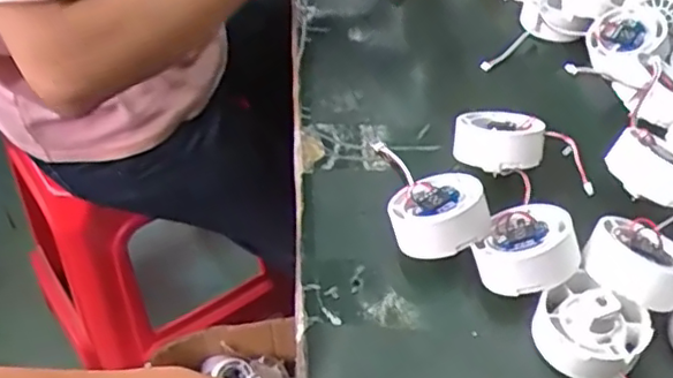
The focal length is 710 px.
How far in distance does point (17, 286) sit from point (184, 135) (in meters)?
0.893

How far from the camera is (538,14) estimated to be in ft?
1.829

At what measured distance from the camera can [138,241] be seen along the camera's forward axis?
4.551 ft

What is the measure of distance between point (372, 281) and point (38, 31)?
32.2 cm

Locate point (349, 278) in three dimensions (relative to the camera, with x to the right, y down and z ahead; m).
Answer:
(0.008, 0.051, 0.402)

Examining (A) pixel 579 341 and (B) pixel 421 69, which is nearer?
(A) pixel 579 341

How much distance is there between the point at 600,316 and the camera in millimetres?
352

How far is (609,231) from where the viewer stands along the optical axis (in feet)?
1.260

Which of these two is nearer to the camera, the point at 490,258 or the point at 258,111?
the point at 490,258

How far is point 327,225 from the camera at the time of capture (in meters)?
0.432

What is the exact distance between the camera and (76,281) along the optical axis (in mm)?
1068

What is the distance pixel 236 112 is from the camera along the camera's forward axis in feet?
2.908

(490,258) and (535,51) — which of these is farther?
(535,51)

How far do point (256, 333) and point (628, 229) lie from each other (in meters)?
0.661

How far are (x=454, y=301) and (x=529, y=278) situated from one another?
4.9 centimetres

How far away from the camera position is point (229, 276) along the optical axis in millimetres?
1427

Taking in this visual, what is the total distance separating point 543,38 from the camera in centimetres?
55.9

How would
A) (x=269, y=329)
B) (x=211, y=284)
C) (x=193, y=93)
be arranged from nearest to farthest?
(x=193, y=93)
(x=269, y=329)
(x=211, y=284)

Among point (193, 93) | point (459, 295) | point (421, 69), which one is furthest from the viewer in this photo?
point (193, 93)

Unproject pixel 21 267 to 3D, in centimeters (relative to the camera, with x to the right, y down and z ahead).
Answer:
(-67.7, 17.0, 151.6)

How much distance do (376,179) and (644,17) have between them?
0.241 m

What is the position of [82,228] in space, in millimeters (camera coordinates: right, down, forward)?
(-338, 53, 940)

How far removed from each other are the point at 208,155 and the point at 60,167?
175mm
